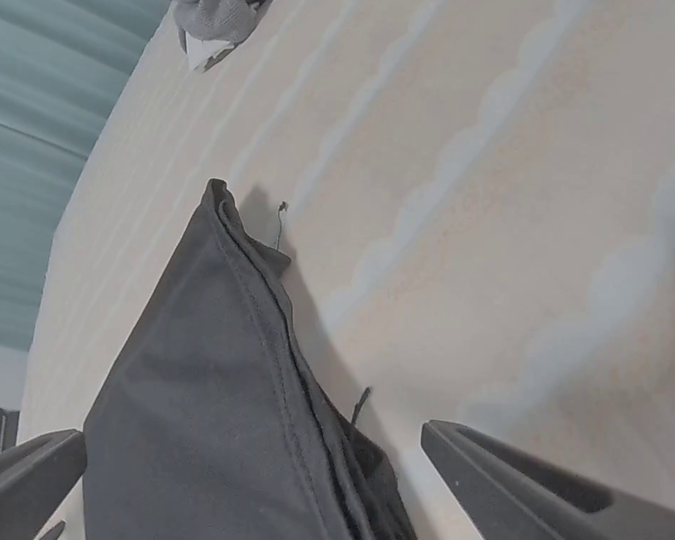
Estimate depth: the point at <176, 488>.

Roughly 17.5 cm

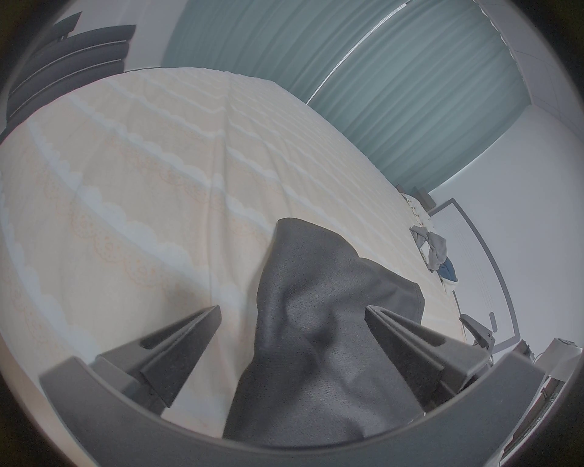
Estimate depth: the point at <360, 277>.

Roughly 16.5 cm

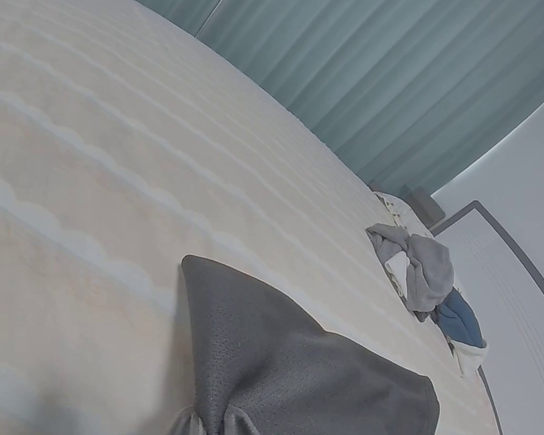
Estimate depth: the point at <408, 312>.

Roughly 50.7 cm

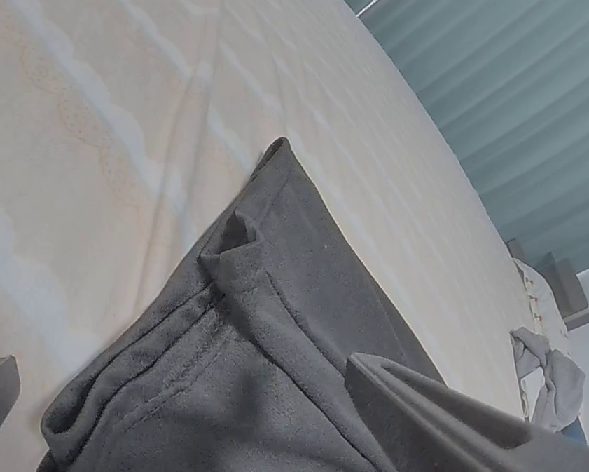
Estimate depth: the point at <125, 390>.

Roughly 9.4 cm

